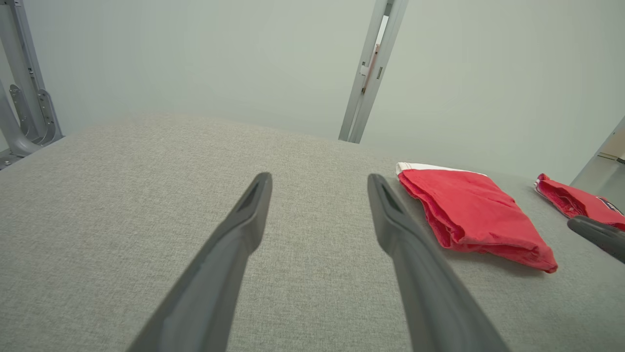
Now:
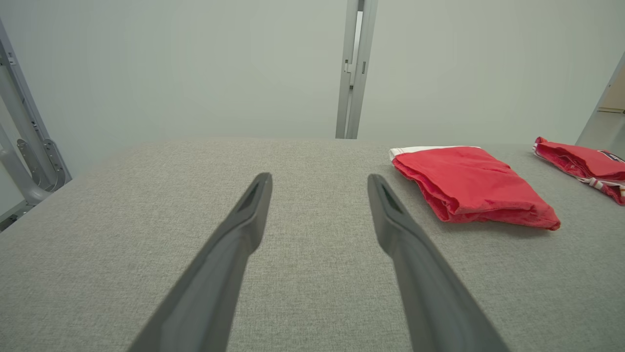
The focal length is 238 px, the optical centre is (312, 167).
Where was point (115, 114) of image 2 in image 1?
[117, 76]
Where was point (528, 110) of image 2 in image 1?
[532, 144]
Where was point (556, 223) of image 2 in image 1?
[554, 266]
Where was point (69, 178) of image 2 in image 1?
[59, 134]
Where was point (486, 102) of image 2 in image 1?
[493, 129]
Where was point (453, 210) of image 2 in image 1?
[457, 238]
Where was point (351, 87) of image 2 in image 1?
[363, 90]
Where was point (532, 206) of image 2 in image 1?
[535, 247]
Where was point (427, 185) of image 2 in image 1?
[432, 206]
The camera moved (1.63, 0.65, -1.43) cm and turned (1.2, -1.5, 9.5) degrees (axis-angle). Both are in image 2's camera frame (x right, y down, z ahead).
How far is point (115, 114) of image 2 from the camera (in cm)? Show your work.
Same point in image 1: (117, 76)
Lens distortion: small
Without the rotation = (117, 76) rotated by (-1.2, 1.5, -9.5) degrees = (117, 115)
Parallax in x = 117 - 115 = 2 px, too small to triangulate
Depth ~ 76.7 cm
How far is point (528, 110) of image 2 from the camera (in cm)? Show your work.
Same point in image 1: (532, 144)
Lens distortion: too large to triangulate
Depth ~ 84.2 cm
